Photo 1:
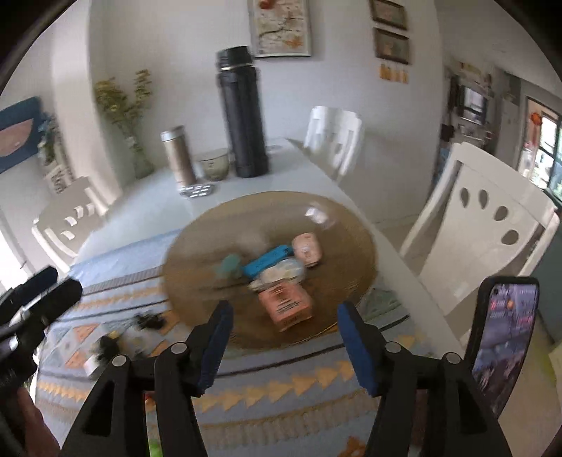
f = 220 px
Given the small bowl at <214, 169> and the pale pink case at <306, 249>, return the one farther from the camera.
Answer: small bowl
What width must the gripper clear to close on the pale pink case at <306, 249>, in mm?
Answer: 40
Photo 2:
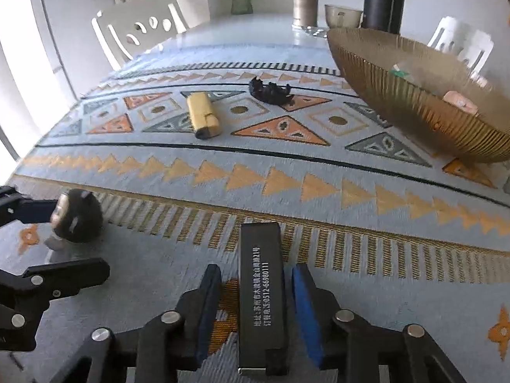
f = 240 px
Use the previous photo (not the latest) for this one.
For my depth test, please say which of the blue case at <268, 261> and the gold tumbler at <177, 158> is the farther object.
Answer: gold tumbler
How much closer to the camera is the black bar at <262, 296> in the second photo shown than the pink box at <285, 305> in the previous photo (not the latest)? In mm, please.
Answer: 133
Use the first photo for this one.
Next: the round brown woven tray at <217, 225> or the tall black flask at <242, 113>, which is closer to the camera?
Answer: round brown woven tray
